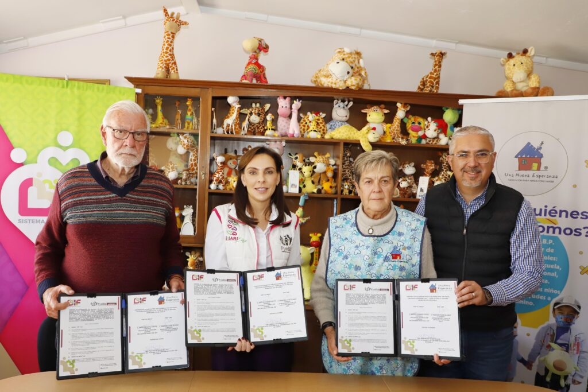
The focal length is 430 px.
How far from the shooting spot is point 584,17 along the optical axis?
2857mm

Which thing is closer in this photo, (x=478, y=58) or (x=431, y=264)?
(x=431, y=264)

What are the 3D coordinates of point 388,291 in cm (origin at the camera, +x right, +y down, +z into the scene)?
(34, 35, 156)

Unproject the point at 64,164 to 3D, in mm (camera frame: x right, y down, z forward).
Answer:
(-1547, -213, 2877)

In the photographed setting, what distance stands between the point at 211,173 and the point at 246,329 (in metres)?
1.98

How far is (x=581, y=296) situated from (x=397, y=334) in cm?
190

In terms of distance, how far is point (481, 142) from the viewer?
1.82 meters

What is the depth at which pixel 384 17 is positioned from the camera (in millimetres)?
3359

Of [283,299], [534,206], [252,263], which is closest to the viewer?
[283,299]

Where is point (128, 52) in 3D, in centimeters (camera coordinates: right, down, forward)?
(-141, -122, 364)

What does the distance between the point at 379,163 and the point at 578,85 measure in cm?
312

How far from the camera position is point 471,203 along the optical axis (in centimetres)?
186

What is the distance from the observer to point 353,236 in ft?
5.67

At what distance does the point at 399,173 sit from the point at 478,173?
178cm

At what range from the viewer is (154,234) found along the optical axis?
5.82 ft

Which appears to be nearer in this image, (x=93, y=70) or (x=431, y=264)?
(x=431, y=264)

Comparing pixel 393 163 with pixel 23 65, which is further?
pixel 23 65

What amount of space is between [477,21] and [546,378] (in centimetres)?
252

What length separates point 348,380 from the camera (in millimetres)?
1552

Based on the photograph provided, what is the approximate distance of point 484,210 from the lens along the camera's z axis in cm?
183

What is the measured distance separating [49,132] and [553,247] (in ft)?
11.2

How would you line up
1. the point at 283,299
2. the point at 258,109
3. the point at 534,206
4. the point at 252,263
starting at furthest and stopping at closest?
the point at 258,109
the point at 534,206
the point at 252,263
the point at 283,299

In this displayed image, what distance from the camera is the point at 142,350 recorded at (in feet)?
4.88
